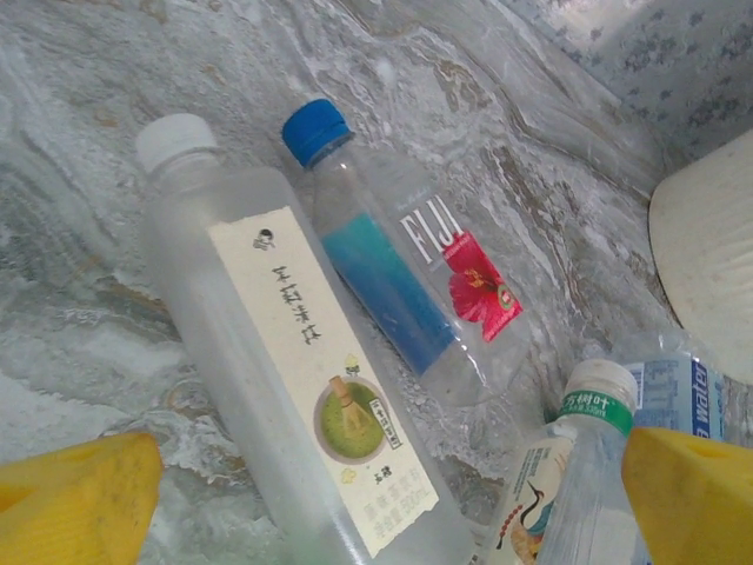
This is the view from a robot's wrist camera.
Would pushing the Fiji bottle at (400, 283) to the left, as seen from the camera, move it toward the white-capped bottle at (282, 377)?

Yes.

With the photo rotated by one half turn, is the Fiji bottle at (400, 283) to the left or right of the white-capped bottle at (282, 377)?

Left.

